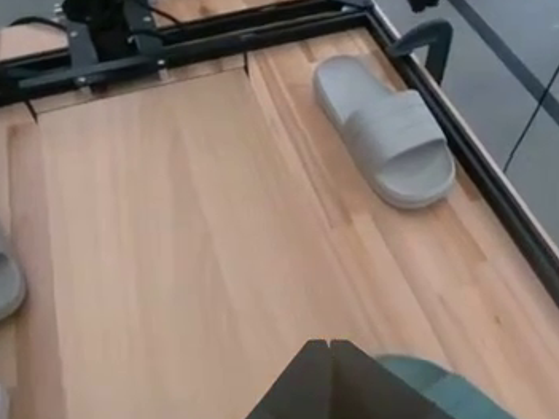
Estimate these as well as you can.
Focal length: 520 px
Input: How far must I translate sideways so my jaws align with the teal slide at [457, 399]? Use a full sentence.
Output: Measured sideways from the fingers, the position of the teal slide at [457, 399] is 130 millimeters to the right.
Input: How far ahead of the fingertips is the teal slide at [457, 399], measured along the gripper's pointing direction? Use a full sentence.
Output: Depth-wise, along the approach, the teal slide at [457, 399] lies in front of the fingers by 259 millimeters.
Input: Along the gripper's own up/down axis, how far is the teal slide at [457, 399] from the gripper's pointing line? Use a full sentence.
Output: In the wrist camera image, the vertical offset of the teal slide at [457, 399] from the gripper's pointing line is 191 millimeters down.
